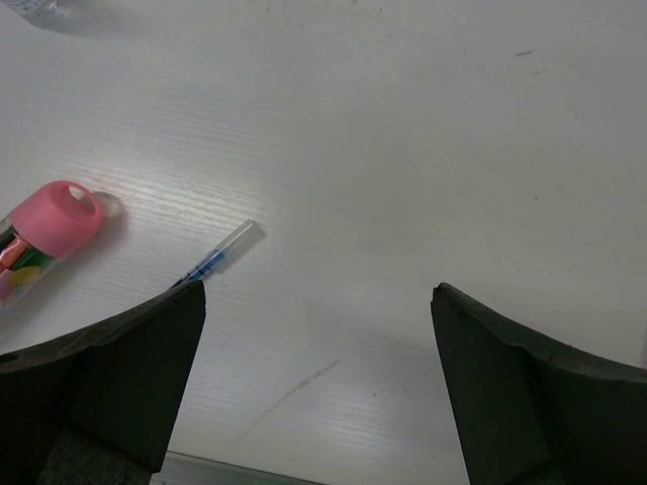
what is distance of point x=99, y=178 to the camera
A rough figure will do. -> The camera is 28 centimetres from point x=99, y=178.
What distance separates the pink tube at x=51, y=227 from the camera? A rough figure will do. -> I'd estimate 24 centimetres.
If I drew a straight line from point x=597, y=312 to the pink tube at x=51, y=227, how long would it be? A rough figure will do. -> 37 centimetres
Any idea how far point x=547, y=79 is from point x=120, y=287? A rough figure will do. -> Around 34 centimetres, point to point.
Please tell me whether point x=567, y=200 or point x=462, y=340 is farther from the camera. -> It would be point x=567, y=200.
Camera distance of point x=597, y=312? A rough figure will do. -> About 28 centimetres.
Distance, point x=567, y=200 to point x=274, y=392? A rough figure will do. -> About 25 centimetres apart.
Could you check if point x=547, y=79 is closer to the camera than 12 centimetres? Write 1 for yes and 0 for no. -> 0
